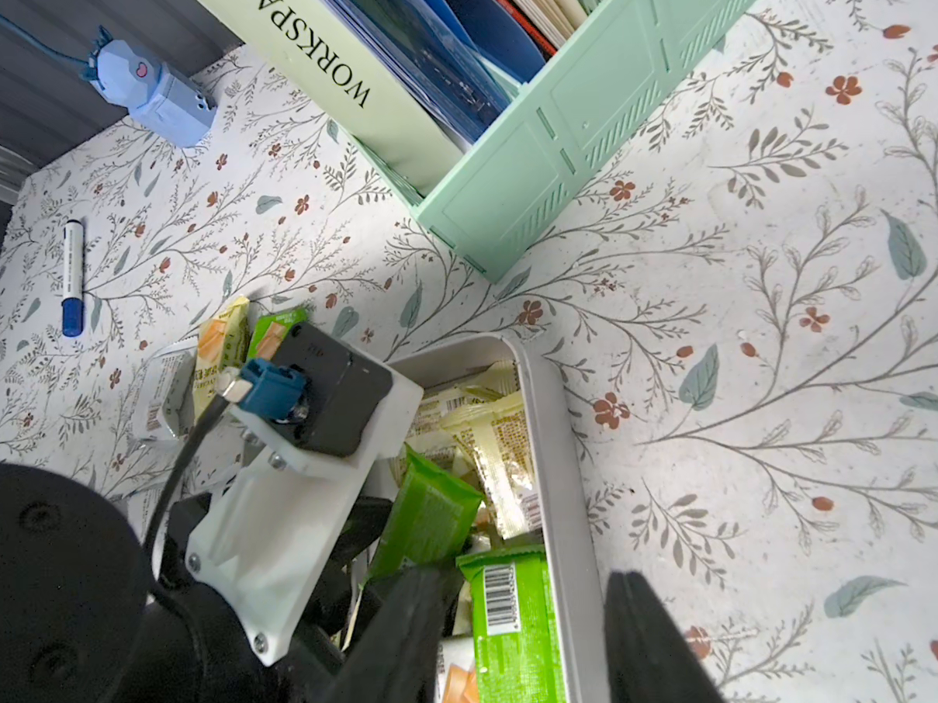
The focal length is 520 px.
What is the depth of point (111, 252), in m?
0.569
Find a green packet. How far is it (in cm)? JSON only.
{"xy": [515, 632], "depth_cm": 22.2}
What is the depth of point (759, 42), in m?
0.322
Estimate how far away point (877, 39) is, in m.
0.292
